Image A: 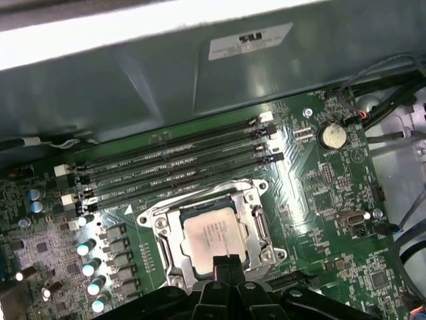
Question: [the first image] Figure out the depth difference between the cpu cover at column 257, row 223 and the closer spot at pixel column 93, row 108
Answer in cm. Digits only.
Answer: 7.1

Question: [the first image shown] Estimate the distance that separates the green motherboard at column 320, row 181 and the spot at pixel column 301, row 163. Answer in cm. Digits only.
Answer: 2.2

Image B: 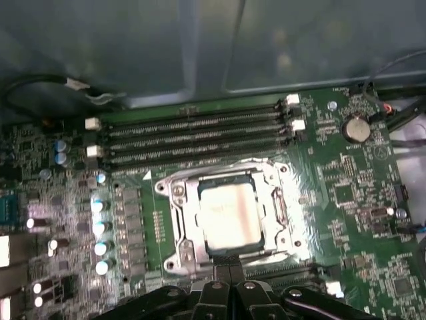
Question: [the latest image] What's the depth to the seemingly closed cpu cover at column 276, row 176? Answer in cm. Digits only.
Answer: 19.9

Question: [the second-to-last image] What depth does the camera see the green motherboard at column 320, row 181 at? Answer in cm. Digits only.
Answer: 21.2

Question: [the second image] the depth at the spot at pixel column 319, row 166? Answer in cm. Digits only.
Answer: 20.9

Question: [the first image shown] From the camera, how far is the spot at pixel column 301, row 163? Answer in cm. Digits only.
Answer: 21.1

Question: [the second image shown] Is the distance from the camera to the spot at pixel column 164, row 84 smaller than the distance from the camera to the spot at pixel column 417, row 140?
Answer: yes

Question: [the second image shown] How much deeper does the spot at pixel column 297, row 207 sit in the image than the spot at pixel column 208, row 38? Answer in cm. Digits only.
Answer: 6.2

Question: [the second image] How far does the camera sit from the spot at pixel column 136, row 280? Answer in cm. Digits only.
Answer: 18.2

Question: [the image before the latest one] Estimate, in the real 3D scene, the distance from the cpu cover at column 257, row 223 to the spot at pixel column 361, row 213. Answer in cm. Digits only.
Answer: 8.1

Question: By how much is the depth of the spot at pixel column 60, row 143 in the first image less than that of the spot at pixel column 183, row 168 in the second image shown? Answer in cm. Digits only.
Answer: 2.7

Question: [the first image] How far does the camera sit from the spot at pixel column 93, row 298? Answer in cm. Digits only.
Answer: 19.0

